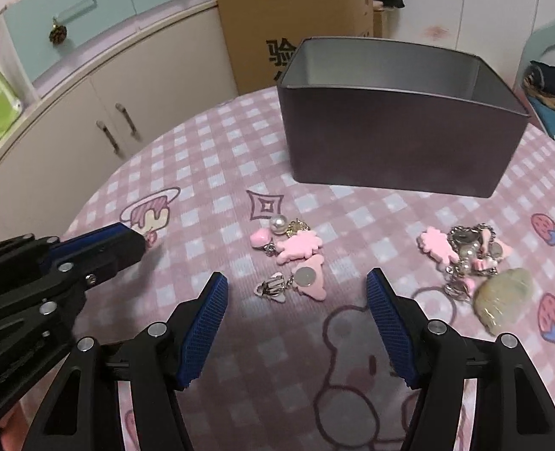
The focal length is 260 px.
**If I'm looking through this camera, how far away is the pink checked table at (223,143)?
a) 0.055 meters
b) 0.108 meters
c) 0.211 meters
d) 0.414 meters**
c

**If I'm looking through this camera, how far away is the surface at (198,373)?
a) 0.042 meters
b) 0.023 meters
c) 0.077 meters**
c

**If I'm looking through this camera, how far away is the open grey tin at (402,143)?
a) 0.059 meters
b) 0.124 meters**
b

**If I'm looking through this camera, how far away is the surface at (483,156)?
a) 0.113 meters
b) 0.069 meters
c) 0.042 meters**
a

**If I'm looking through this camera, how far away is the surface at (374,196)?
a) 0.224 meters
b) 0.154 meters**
b

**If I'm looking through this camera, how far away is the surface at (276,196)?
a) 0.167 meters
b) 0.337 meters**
a

